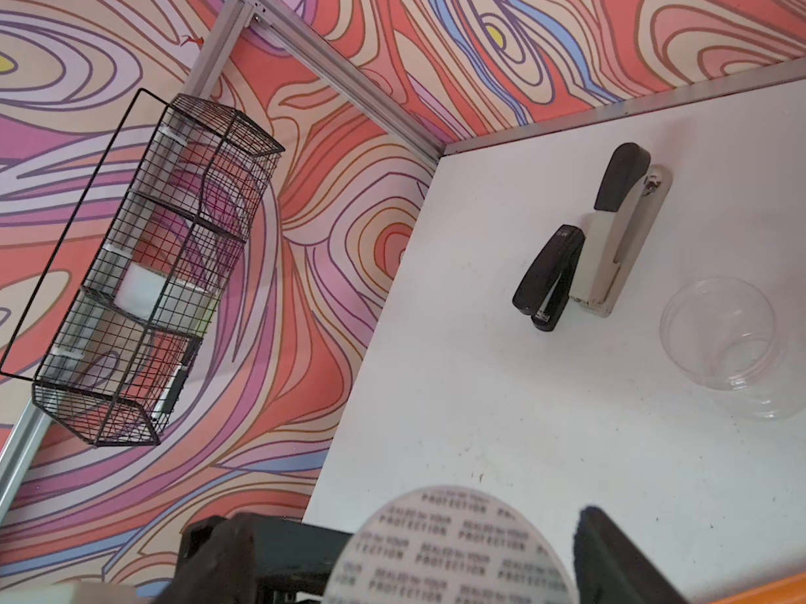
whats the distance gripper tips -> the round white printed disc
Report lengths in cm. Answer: 1.4
